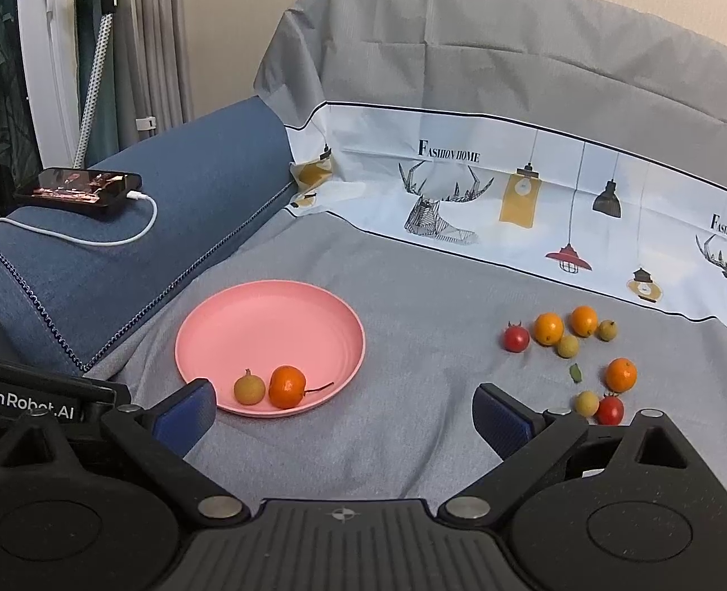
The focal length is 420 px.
Between the surface at (332,433) and the surface at (589,306), the greater distance from the camera belongs to the surface at (589,306).
Seen from the camera, the surface at (353,392) lies at a depth of 406 mm.
Straight-line distance, the surface at (529,289) to the surface at (624,282): 183 mm.
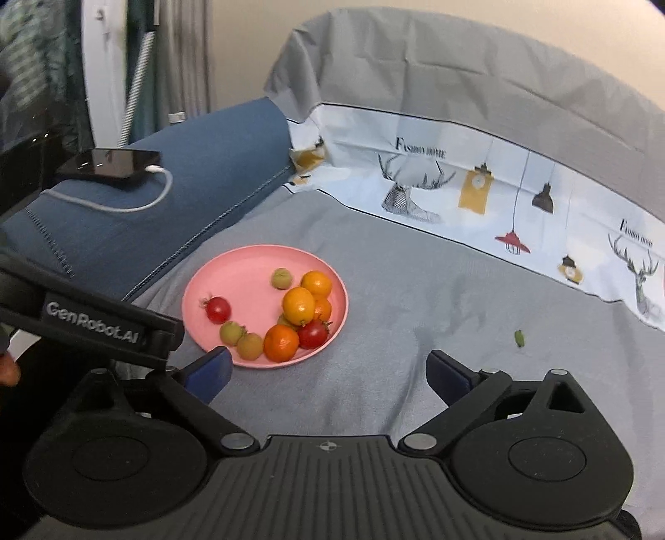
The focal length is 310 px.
Between the surface at (229,76) and the surface at (345,211), the greater distance from the camera belongs to the surface at (229,76).
Seen from the camera, the surface at (504,132) lies at a depth of 523 mm.
Straight-line distance, the surface at (391,45) to the surface at (229,76): 626 mm.
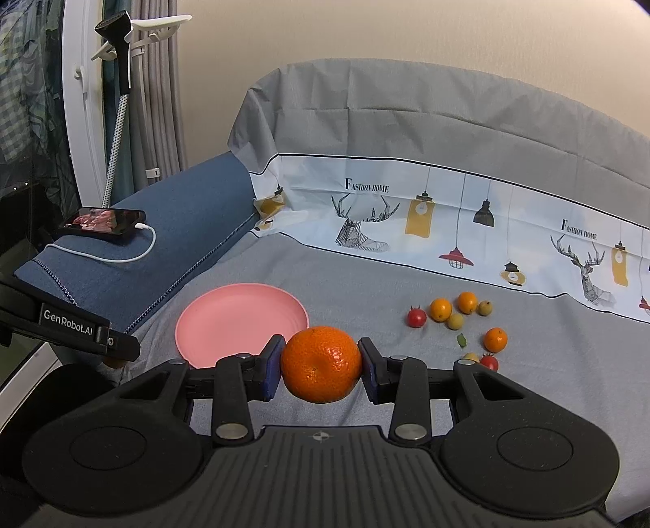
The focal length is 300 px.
Between the surface at (491,258) and the surface at (450,326), the greater distance from the camera belongs to the surface at (491,258).
Seen from the camera, the surface at (101,155) lies at a depth of 858 mm.
Straight-line distance, the surface at (152,290) to the surface at (350,135): 564 mm.
